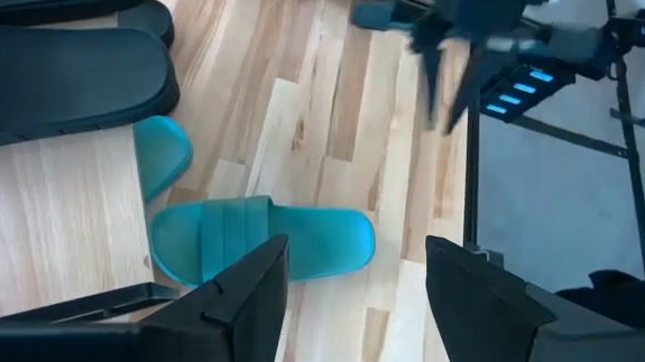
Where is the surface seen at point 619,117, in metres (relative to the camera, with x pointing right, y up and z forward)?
(1.613, 0.347, 1.928)

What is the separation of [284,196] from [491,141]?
145.5 centimetres

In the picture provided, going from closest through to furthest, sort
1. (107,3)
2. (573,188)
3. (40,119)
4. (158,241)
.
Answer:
(40,119) < (107,3) < (158,241) < (573,188)

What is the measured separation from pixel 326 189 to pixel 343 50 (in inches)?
9.33

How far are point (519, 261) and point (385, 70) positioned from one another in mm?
1250

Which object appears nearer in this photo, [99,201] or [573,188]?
[99,201]

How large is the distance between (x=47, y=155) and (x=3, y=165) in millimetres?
29

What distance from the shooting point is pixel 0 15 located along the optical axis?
0.292m

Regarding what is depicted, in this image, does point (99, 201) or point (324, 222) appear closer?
point (99, 201)

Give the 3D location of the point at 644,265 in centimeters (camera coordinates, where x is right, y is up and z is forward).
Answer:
(148.8, -38.9, 162.1)

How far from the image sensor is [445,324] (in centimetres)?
8.9

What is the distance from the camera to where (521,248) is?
4.916 ft

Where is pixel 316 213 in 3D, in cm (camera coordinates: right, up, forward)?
(-0.7, -4.1, 45.6)

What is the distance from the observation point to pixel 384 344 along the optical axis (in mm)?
449

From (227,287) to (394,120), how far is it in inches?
20.55

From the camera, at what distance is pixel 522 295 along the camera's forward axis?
6.8 cm

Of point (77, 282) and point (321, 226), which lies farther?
point (321, 226)

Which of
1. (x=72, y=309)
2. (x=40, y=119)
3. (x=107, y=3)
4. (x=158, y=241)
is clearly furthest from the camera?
(x=158, y=241)

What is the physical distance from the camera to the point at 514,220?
153.9cm

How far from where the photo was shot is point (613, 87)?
1.988 metres

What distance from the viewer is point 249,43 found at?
0.546 meters

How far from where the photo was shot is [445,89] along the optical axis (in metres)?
0.612

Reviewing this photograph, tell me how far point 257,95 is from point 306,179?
5.53 inches
